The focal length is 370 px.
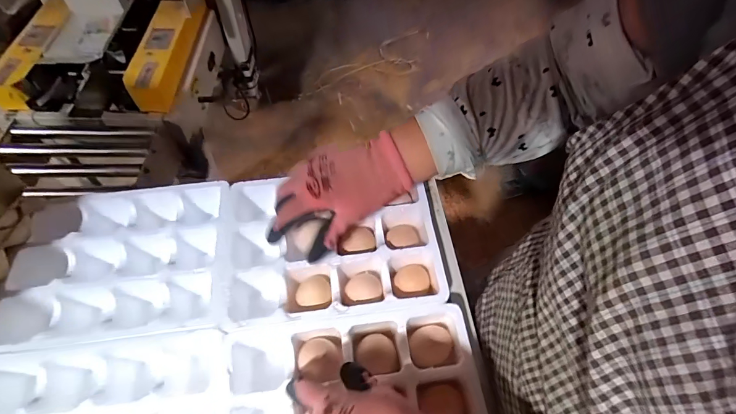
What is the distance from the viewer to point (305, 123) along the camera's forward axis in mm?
1804

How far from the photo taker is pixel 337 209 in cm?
35.3

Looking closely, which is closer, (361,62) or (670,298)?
(670,298)

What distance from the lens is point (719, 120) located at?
161mm

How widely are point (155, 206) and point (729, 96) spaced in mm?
540

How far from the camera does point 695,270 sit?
159 mm

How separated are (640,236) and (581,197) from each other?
0.155ft

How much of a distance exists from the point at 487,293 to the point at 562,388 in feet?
0.546

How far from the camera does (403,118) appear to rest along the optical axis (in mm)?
2020

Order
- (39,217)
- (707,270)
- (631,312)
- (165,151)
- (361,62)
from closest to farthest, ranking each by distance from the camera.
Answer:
(707,270) → (631,312) → (39,217) → (165,151) → (361,62)

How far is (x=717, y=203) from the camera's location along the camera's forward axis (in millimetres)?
155

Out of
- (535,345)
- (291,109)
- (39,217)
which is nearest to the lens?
(535,345)

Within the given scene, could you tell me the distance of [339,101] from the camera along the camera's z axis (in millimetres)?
1918

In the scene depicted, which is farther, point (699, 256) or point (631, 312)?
point (631, 312)

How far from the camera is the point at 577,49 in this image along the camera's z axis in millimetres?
292

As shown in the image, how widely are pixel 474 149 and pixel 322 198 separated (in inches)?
5.91

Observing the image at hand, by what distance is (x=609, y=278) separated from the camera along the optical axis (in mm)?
189

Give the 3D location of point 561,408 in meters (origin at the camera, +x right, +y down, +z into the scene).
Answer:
(0.133, 0.138, 0.255)

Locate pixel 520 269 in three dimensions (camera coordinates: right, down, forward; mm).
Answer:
(146, 59, 354)

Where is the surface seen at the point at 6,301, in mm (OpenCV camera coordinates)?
(-391, 102, 403)

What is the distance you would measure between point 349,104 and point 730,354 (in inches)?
73.71

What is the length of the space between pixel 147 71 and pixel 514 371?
93.0cm
